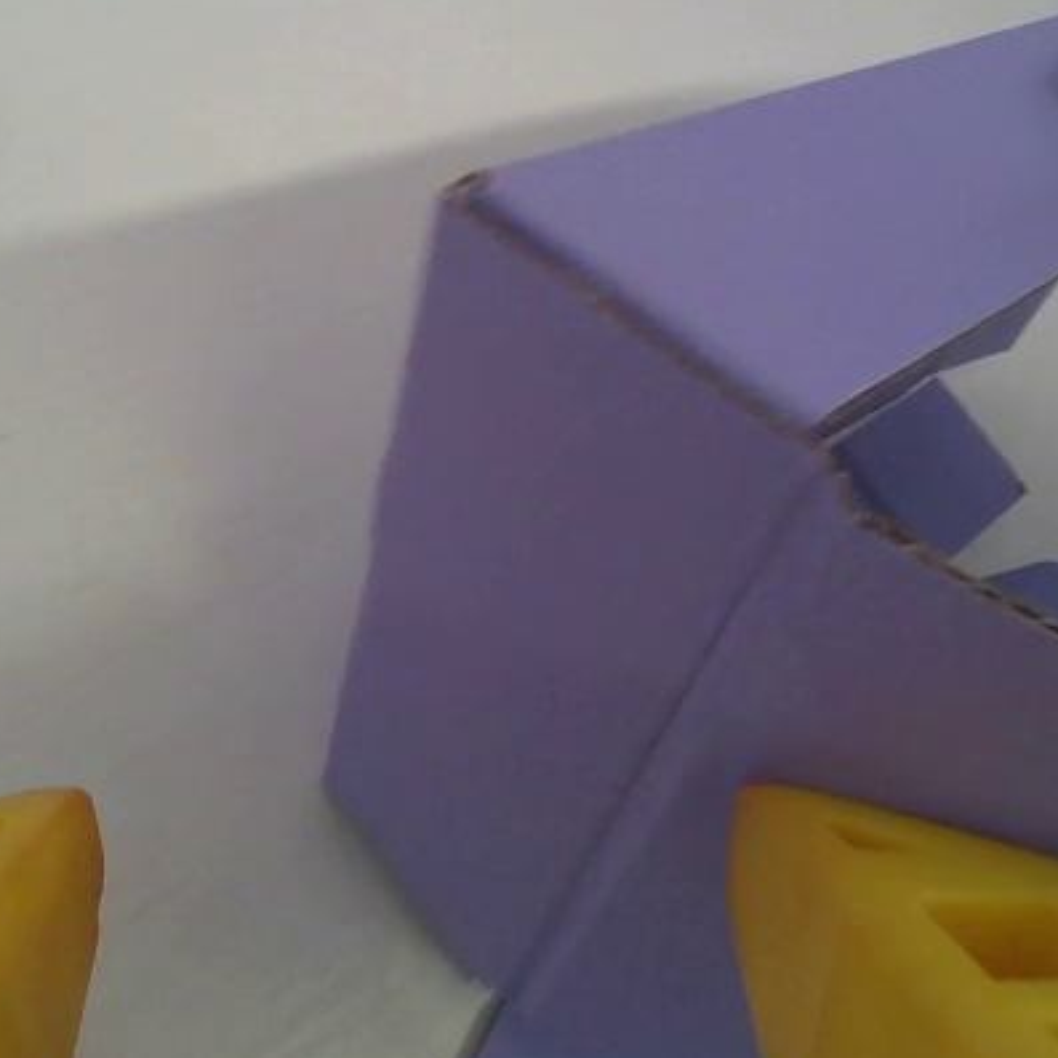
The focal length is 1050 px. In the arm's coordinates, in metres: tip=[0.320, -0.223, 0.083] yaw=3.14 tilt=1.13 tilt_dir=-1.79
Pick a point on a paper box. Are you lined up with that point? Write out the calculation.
Paper box: at (598, 587)
Spot straight below the gripper: (197, 965)
Error right in the picture ≈ 0.012 m
Error up in the picture ≈ 0.020 m
Picture right, in the arm's axes = (cos(yaw), sin(yaw)) = (cos(3.14), sin(3.14)) = (-1.000, 0.002)
Picture up, in the arm's axes = (-sin(yaw), cos(yaw)) = (-0.002, -1.000)
Move = error right · picture right + error up · picture up = 0.012 · (-1.000, 0.002) + 0.020 · (-0.002, -1.000) = (-0.012, -0.020) m
Target = tip + move = (0.320, -0.223) + (-0.012, -0.020) = (0.308, -0.243) m
Length of the move = √((-0.012)² + (-0.020)²) = 0.023 m
Lined up (within 0.02 m)? 0.023 ≥ 0.02, so no
